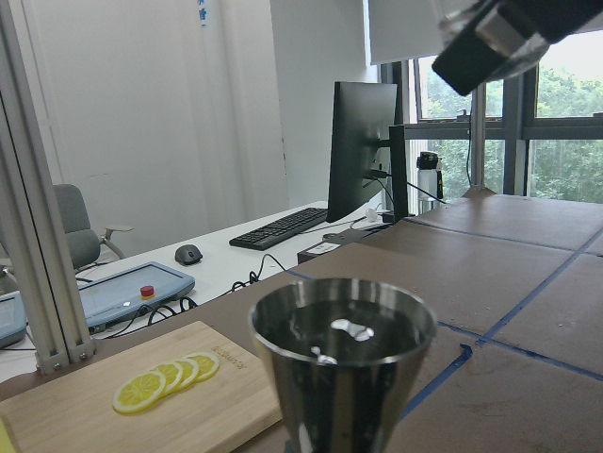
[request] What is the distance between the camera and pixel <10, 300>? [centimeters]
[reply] Pixel <10, 300> sits about 100.4 cm away.
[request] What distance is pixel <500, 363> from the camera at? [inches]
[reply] I'd say 20.4 in.
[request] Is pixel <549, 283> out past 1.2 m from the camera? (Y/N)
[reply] N
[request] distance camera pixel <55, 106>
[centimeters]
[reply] Roughly 222.8 cm.
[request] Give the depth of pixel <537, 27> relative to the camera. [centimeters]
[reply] It's about 18.5 cm away.
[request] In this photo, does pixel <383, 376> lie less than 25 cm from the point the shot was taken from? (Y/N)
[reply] Y
